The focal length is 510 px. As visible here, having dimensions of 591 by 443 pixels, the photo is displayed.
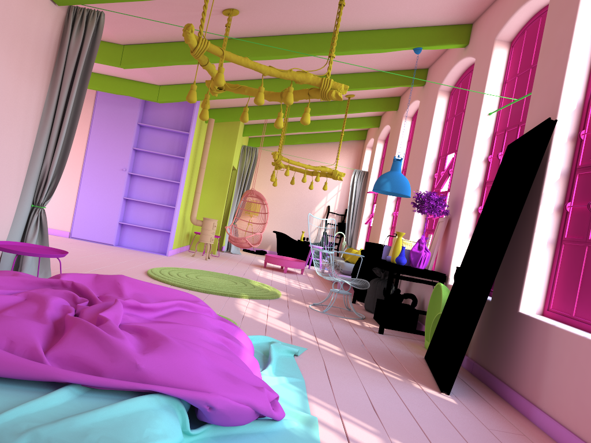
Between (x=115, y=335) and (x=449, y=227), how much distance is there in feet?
15.6

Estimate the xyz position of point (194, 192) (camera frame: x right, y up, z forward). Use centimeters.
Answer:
(-203, 70, 1033)

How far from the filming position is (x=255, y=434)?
2.54 m

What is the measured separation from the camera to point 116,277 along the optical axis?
3.42 metres

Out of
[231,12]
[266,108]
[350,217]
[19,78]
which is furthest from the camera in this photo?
[350,217]

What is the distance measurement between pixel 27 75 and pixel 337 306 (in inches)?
189

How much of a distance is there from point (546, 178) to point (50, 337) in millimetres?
3741

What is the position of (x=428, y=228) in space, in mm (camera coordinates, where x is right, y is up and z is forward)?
(2032, -11, 7818)

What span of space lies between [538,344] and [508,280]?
78cm

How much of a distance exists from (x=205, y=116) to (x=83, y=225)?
5.25 m

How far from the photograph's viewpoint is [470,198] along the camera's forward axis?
5.93 metres

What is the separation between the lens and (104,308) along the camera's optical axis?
9.05 feet

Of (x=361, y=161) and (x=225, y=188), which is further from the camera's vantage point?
(x=361, y=161)

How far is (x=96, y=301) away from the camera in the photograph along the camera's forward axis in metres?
2.93

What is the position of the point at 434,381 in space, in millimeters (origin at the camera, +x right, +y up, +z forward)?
(1147, -1270, 4213)

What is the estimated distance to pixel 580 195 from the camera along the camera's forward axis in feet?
13.0

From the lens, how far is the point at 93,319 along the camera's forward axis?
2.61 metres

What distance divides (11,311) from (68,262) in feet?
14.9

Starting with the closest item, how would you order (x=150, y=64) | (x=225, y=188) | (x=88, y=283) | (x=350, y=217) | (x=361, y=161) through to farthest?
(x=88, y=283) < (x=150, y=64) < (x=225, y=188) < (x=350, y=217) < (x=361, y=161)

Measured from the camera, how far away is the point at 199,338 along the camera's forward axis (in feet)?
9.02

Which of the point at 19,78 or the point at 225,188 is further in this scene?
the point at 225,188

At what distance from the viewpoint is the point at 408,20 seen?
655 cm

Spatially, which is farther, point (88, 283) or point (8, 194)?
point (8, 194)
